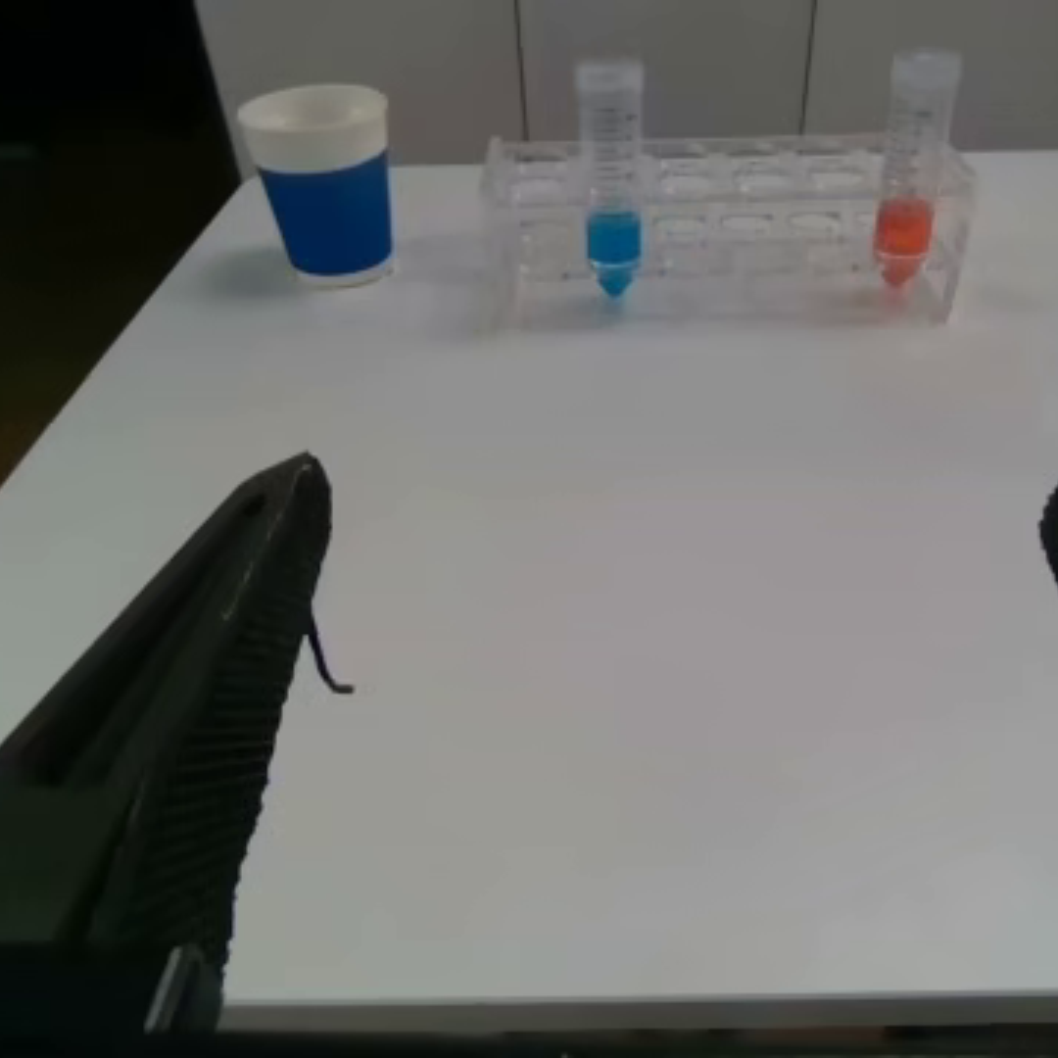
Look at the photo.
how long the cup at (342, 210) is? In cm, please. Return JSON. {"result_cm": 10.7}
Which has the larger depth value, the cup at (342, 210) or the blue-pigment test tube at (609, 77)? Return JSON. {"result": "cup"}
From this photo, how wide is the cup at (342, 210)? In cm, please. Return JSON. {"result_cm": 6.3}
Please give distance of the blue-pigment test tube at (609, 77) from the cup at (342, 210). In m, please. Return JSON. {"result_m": 0.162}
